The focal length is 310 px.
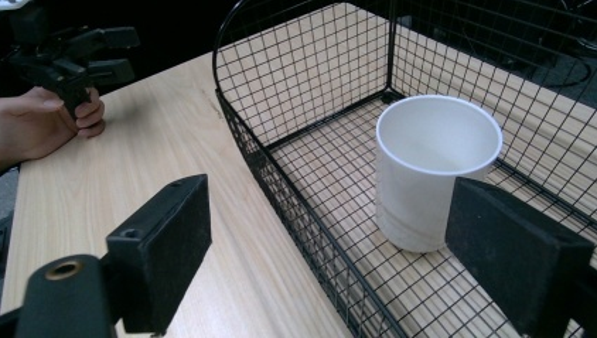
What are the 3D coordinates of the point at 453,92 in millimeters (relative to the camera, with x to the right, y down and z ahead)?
(188, -93, 372)

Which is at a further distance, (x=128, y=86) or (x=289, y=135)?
(x=128, y=86)

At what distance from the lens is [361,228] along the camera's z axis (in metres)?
0.270

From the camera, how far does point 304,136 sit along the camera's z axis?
0.364 metres

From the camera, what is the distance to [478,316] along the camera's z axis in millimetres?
213

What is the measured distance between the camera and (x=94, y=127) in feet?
1.385

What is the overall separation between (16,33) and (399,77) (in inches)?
17.33

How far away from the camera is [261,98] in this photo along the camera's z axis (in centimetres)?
43.1

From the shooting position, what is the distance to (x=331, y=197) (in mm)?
299

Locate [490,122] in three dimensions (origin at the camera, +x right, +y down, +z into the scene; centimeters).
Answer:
(11.7, -2.9, 18.7)

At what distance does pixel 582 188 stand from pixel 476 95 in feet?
0.489

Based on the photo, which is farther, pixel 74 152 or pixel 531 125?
pixel 74 152

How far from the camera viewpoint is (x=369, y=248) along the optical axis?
259 mm

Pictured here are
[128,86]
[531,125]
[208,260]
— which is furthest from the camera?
[128,86]

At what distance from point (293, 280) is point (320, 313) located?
3.4cm

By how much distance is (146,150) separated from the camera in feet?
1.288

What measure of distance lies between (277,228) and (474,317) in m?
0.168

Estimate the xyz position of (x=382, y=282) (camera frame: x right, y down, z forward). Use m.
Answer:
(0.065, 0.088, 0.239)

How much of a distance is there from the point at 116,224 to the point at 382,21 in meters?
0.496

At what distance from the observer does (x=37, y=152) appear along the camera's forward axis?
1.317 ft

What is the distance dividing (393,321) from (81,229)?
33.1 centimetres

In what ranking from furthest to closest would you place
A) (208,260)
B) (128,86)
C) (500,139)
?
(128,86) → (208,260) → (500,139)

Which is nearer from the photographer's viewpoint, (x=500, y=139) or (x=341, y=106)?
(x=500, y=139)
